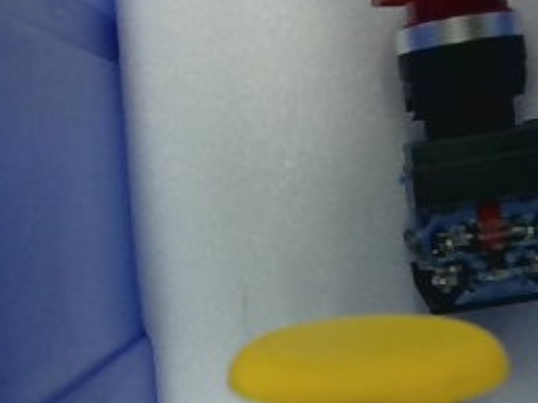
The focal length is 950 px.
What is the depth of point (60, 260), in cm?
19.6
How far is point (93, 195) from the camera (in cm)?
22.0
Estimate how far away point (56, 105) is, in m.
0.201
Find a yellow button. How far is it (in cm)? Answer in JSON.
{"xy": [350, 379], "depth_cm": 14.3}
